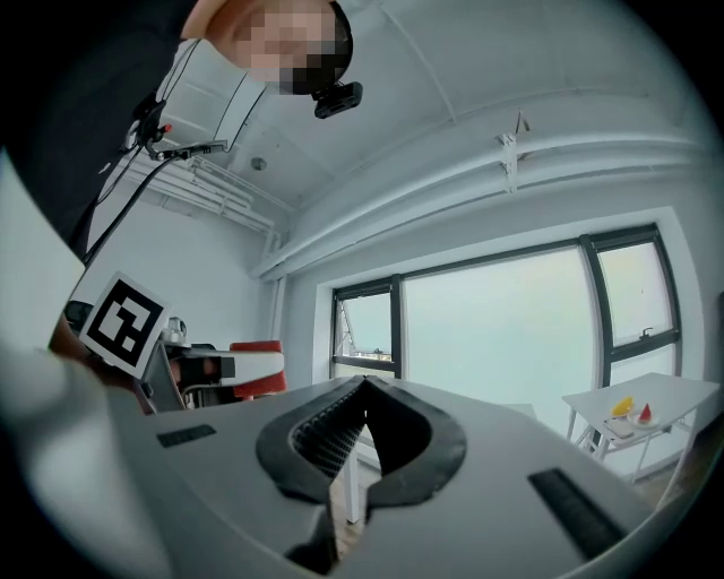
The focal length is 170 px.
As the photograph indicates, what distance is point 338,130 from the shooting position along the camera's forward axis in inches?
54.05

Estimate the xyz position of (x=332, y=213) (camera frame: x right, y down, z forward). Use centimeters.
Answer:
(-36.9, -84.1, 178.7)

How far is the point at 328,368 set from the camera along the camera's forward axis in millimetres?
1867

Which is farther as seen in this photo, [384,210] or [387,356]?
[387,356]

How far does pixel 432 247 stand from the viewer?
1177 mm

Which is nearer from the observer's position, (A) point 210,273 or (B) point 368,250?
(B) point 368,250

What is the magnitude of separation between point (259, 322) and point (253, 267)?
2.657ft

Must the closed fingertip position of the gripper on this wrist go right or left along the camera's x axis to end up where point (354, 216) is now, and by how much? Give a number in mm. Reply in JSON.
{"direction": "left", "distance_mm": 64}

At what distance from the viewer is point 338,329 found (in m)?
2.003

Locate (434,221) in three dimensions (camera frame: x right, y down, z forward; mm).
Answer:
(514, -502, 1166)

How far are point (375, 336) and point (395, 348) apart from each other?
0.439m

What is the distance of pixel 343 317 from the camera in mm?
2079

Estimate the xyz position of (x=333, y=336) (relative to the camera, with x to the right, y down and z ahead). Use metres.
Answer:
(-0.381, 0.562, 1.966)

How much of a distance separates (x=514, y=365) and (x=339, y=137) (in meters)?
2.594

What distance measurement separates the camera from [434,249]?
1.165 metres

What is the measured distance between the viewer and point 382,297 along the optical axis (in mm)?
1760

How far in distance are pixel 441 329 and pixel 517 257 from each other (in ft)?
2.748

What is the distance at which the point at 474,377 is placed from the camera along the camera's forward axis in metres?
1.110

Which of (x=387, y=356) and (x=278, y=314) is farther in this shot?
(x=278, y=314)

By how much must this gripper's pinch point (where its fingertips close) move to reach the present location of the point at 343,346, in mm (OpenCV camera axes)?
(-261, 648, 1904)

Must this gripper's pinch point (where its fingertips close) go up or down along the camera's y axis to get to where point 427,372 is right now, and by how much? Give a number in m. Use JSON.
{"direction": "down", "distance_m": 0.667}

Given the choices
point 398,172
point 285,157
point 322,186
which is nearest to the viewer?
point 398,172

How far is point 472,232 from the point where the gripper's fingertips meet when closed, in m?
1.244

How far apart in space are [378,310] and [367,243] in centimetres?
71.6

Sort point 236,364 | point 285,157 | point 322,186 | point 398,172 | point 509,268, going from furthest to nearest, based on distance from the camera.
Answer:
point 322,186, point 285,157, point 398,172, point 509,268, point 236,364

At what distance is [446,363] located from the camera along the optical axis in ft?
4.145

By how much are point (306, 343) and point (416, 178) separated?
6.177 ft
